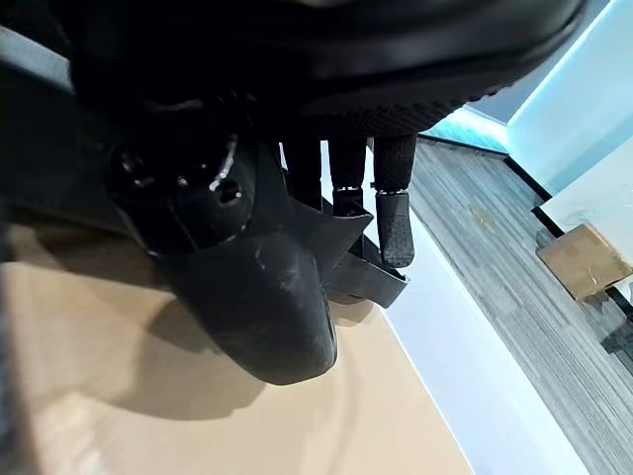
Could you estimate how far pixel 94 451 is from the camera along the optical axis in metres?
0.105

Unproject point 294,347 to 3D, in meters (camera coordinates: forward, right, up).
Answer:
(0.084, -0.006, -0.029)

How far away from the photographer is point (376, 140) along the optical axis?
12.5cm

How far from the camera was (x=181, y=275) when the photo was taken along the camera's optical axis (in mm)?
64

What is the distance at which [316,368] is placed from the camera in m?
0.096

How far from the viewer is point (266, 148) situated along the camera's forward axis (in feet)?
0.213

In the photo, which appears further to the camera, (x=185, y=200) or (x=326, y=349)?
(x=326, y=349)

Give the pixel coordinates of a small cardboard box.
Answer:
(583, 259)

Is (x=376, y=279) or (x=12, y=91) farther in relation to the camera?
(x=376, y=279)

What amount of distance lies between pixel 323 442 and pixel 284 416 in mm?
22

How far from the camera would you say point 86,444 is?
10.5cm

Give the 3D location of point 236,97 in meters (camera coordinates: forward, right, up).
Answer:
(0.053, -0.014, 0.026)

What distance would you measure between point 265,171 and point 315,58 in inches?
1.00

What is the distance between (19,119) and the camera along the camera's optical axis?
3.02 inches

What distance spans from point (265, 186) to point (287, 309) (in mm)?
31

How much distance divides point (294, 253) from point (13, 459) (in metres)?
0.121

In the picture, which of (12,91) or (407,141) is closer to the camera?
(12,91)

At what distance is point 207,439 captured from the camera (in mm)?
118
